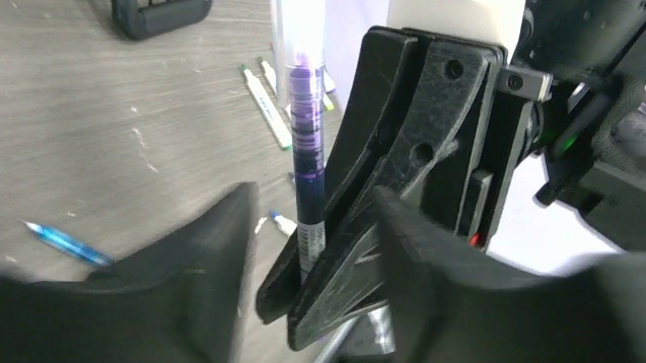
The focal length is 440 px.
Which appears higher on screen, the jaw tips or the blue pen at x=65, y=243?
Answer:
the jaw tips
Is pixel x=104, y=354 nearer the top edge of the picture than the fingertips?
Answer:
no
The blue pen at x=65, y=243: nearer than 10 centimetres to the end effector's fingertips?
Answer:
no
